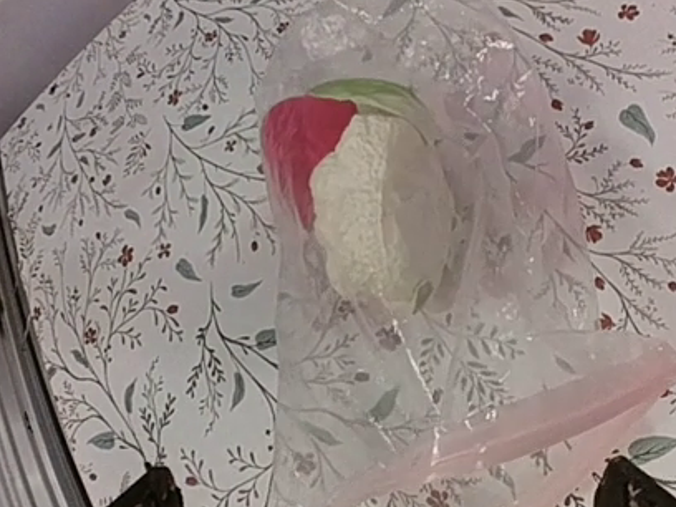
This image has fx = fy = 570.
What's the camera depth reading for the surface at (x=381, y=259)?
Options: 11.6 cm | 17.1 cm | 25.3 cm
25.3 cm
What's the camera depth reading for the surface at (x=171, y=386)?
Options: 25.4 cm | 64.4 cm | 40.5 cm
40.5 cm
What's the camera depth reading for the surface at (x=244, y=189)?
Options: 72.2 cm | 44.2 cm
44.2 cm
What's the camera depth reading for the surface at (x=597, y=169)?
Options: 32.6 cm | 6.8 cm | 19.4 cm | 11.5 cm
32.6 cm
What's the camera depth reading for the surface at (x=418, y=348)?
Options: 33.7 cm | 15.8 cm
33.7 cm
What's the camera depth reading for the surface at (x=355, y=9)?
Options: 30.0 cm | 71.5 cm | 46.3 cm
46.3 cm
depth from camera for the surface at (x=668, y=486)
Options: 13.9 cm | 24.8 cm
24.8 cm
